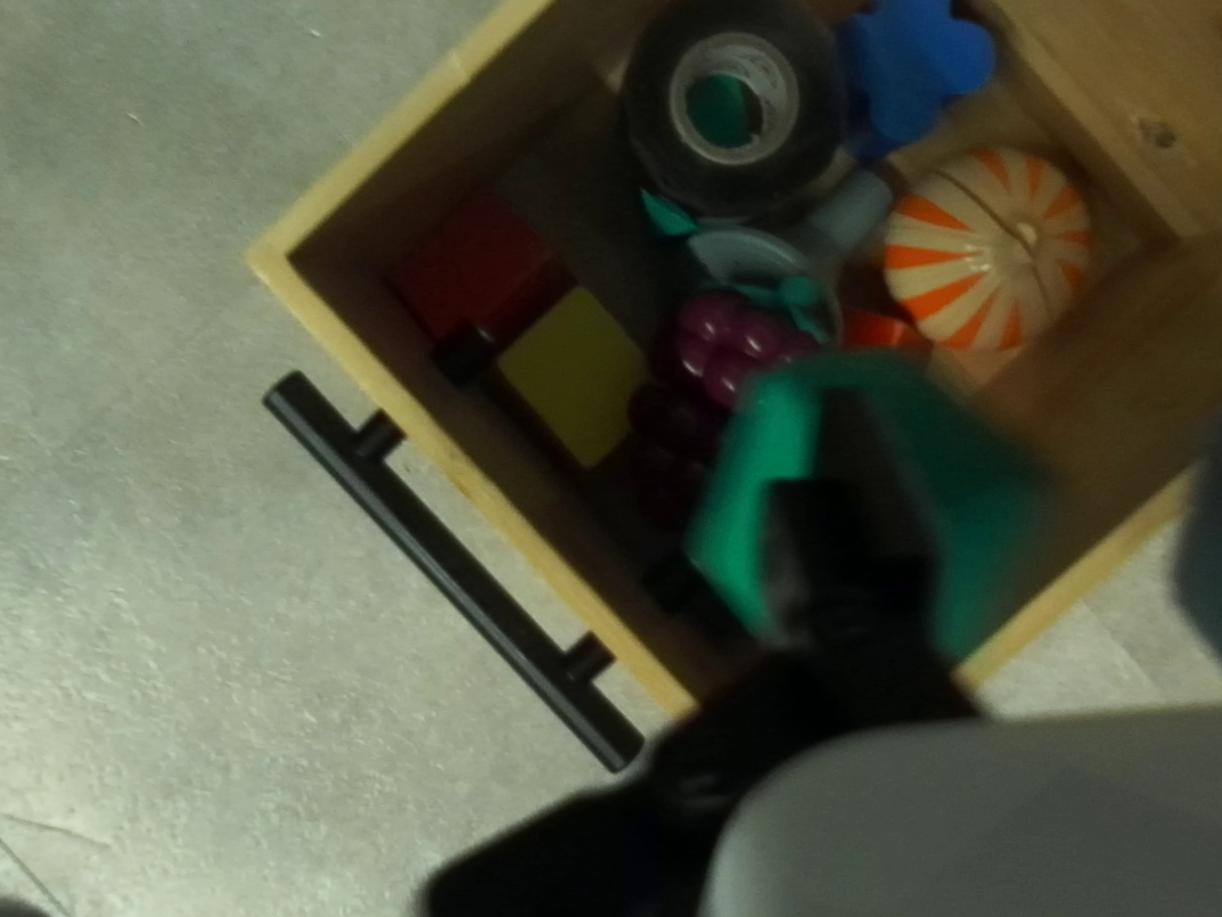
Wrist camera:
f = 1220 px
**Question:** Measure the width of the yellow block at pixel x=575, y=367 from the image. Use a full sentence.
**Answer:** To fit around the yellow block at pixel x=575, y=367, the fingers should spread 3.4 centimetres.

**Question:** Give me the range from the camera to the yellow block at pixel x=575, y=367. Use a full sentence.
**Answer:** From the viewpoint of this photo, the yellow block at pixel x=575, y=367 is 34.3 centimetres away.

